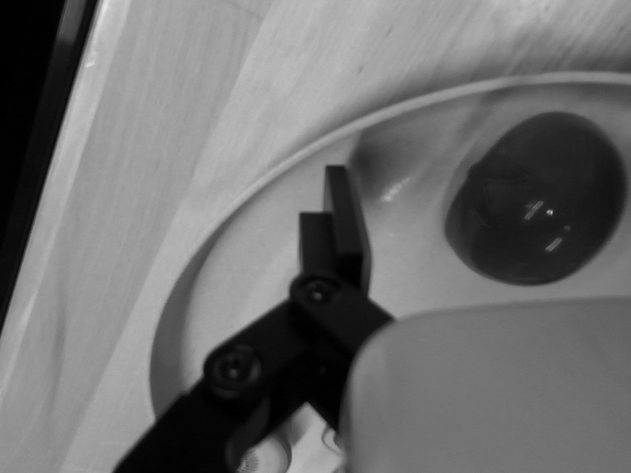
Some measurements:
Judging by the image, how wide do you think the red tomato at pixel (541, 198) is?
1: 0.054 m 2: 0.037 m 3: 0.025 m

1

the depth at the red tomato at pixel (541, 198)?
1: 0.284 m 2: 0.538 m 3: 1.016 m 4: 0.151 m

4

